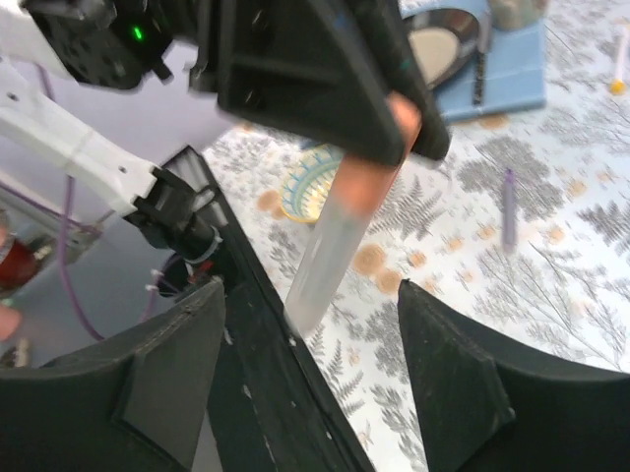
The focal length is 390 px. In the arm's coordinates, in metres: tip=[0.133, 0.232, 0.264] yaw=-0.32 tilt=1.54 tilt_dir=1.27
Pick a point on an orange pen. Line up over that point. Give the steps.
Orange pen: at (337, 241)
Going straight down, the gripper lands at: (445, 426)
Gap right in the picture ~ 0.012 m (measured in the arm's xy plane; from this camera angle, the point appears left of the landing spot)
Gap up in the picture ~ 0.018 m
Picture right, in the arm's axes = (cos(yaw), sin(yaw)) = (cos(-0.32), sin(-0.32)) = (0.949, -0.315)
Picture up, in the arm's axes = (-sin(yaw), cos(yaw)) = (0.315, 0.949)
Move = gap right * picture right + gap up * picture up = 0.012 * (0.949, -0.315) + 0.018 * (0.315, 0.949) = (0.017, 0.013) m
Target = tip + move = (0.133, 0.232) + (0.017, 0.013) = (0.150, 0.245) m
Distance to move = sqrt(0.017**2 + 0.013**2) = 0.021 m
Lined up before the move (within 0.02 m)? 0.021 >= 0.02, so no
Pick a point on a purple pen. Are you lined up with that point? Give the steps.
Purple pen: at (508, 206)
Going straight down, the gripper lands at: (445, 426)
Gap right in the picture ~ 0.107 m
Gap up in the picture ~ 0.201 m
Picture right, in the arm's axes = (cos(yaw), sin(yaw)) = (cos(-0.32), sin(-0.32)) = (0.949, -0.315)
Picture up, in the arm's axes = (-sin(yaw), cos(yaw)) = (0.315, 0.949)
Move = gap right * picture right + gap up * picture up = 0.107 * (0.949, -0.315) + 0.201 * (0.315, 0.949) = (0.165, 0.157) m
Target = tip + move = (0.133, 0.232) + (0.165, 0.157) = (0.298, 0.389) m
Distance to move = sqrt(0.165**2 + 0.157**2) = 0.228 m
Lined up (within 0.02 m)? 0.228 >= 0.02, so no
